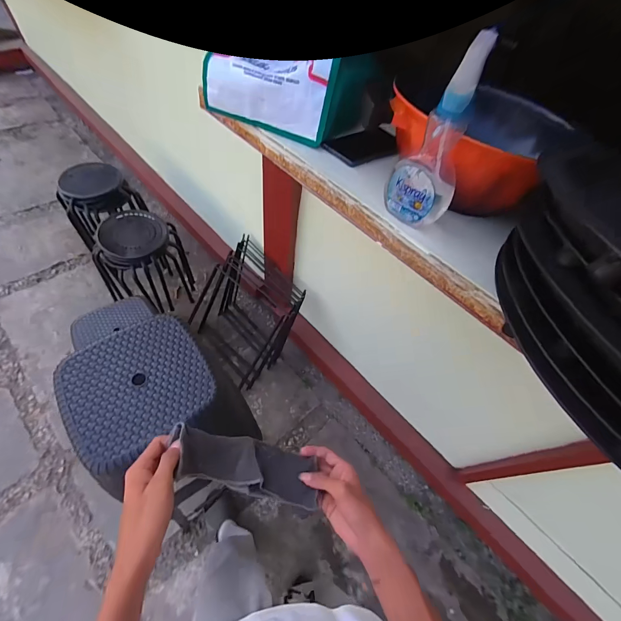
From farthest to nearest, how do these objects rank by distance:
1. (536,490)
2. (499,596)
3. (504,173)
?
(499,596) → (536,490) → (504,173)

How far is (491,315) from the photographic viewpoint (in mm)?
385

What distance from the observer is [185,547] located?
1.177 m

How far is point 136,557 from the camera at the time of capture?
30.7 cm

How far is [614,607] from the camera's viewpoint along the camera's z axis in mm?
977

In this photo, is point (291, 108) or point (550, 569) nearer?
point (291, 108)

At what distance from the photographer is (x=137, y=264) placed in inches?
51.87

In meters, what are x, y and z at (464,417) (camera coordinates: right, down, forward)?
(0.607, 0.423, 1.193)

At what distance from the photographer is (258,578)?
59.6 cm

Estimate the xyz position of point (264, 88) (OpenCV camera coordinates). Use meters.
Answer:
(-0.073, -0.354, 0.483)

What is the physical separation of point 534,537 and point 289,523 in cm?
91.4

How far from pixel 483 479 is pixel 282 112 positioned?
1.374 m

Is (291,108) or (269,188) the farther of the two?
(269,188)

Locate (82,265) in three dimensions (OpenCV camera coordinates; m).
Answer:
(-1.383, -0.274, 1.831)

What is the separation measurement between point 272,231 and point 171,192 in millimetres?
1236

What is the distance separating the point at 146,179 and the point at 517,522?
9.197 ft

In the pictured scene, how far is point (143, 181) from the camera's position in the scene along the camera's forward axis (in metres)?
2.171

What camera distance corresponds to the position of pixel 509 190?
387 mm

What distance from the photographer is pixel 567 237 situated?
240 mm

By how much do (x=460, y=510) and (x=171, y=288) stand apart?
1837mm

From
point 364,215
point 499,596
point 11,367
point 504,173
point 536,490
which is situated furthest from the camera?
point 11,367

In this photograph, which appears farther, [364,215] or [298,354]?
[298,354]

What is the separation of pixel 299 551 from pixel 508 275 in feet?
4.436
